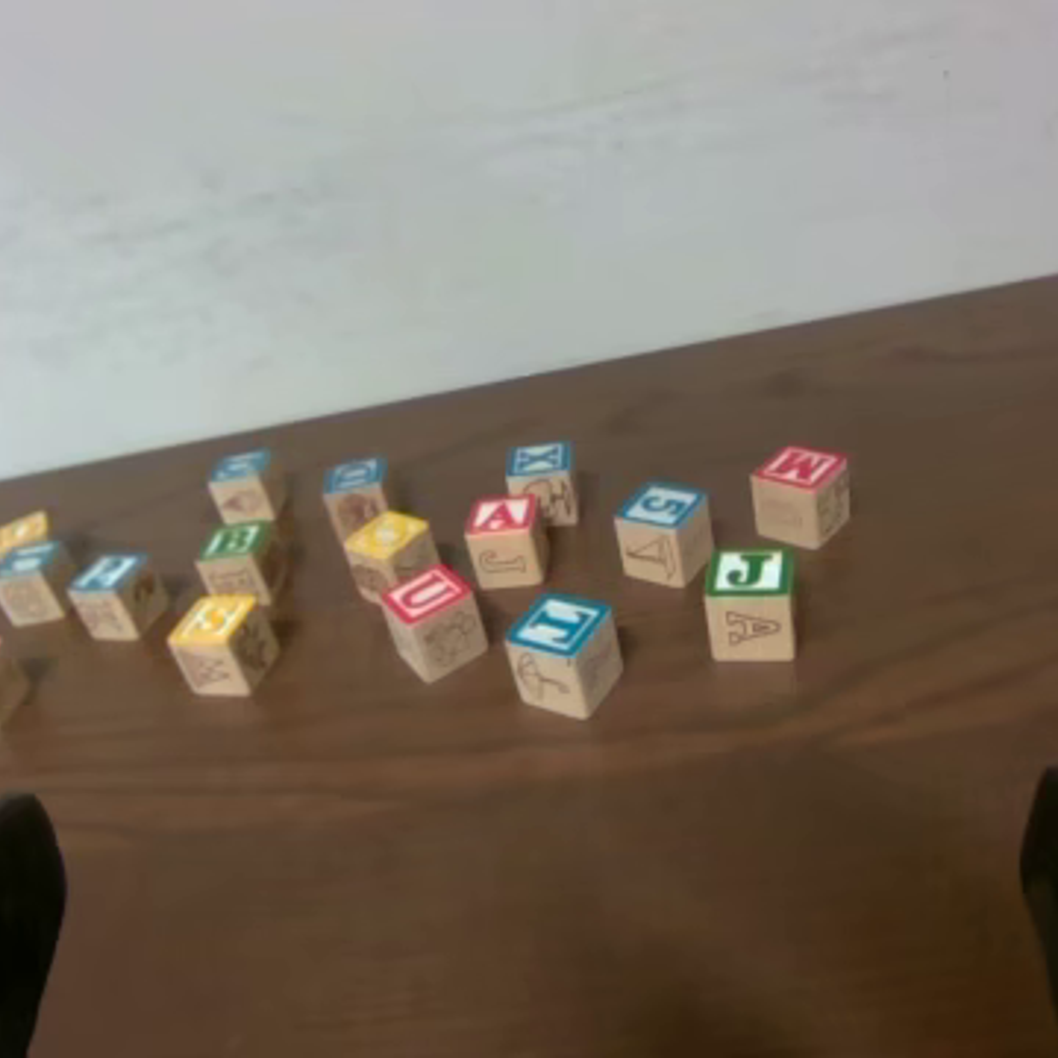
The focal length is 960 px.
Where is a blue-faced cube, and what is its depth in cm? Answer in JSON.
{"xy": [121, 598], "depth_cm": 44.5}
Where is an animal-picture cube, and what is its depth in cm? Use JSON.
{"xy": [662, 524], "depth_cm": 38.9}
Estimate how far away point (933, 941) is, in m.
0.249
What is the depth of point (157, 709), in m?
0.408
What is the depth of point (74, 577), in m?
0.505
